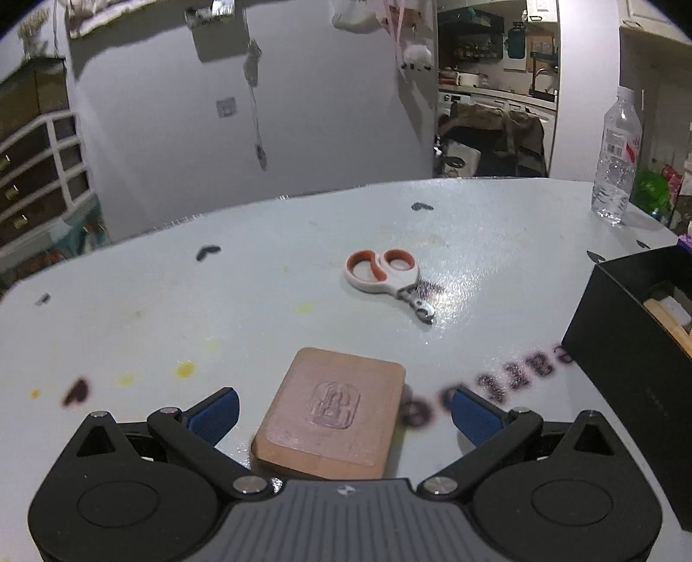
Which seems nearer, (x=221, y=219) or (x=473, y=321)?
(x=473, y=321)

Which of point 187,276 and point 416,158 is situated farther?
point 416,158

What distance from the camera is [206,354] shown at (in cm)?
20.9

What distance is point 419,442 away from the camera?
0.16 m

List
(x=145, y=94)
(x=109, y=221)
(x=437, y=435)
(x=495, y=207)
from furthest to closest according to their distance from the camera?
(x=109, y=221)
(x=145, y=94)
(x=495, y=207)
(x=437, y=435)

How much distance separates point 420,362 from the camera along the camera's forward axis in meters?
0.20

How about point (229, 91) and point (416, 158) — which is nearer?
point (229, 91)

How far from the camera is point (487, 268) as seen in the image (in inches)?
10.75

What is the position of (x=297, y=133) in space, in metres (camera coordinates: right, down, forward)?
(-0.141, -0.544, 0.846)

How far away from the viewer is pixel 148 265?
0.31 m

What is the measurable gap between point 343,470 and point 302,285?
0.547 feet

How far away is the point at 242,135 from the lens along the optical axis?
0.80m

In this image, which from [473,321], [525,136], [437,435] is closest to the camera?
[437,435]

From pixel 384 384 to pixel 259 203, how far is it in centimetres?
34.0

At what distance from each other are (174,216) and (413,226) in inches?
33.34

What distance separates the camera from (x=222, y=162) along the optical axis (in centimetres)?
83.5

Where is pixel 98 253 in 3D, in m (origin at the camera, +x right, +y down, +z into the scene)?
(-0.351, -0.089, 0.354)

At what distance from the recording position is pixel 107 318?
0.804 ft

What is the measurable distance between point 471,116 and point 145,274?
3.378ft

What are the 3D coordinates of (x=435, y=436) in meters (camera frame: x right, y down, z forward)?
(0.047, 0.064, 0.157)

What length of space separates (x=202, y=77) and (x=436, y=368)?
953mm

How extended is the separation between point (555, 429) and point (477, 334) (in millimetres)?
136

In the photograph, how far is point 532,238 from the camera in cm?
31.7
